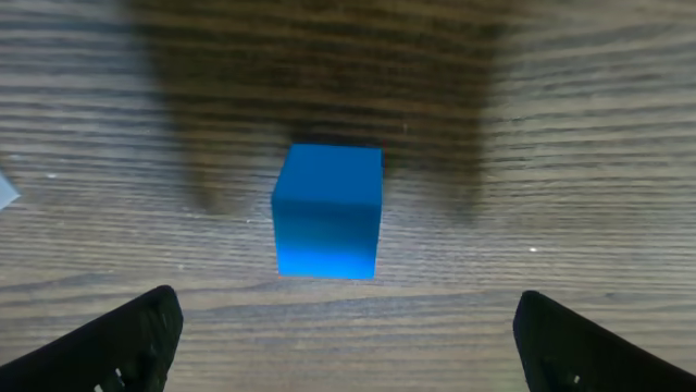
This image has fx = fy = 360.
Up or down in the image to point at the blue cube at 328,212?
up
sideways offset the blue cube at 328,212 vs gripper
5mm left
